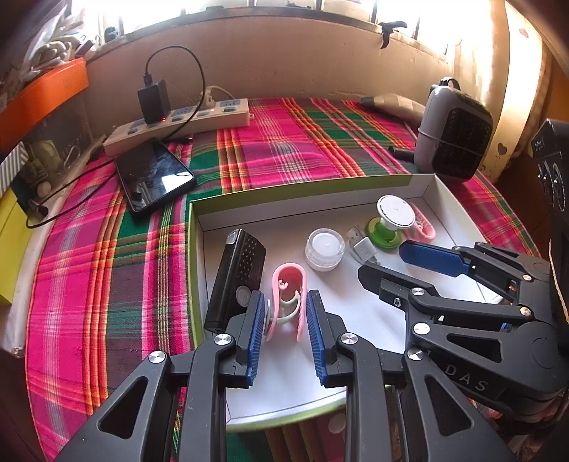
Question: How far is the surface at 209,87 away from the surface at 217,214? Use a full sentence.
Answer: The actual distance between the surface at 209,87 and the surface at 217,214 is close to 28.3 centimetres.

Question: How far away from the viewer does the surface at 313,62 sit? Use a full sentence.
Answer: The estimated depth of the surface at 313,62 from the camera is 35.7 centimetres.

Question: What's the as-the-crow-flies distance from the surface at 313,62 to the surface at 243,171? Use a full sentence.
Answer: The 3D distance between the surface at 313,62 and the surface at 243,171 comes to 36.0 centimetres.

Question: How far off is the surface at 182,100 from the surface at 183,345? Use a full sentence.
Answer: The 3D distance between the surface at 183,345 and the surface at 182,100 comes to 46.5 centimetres.

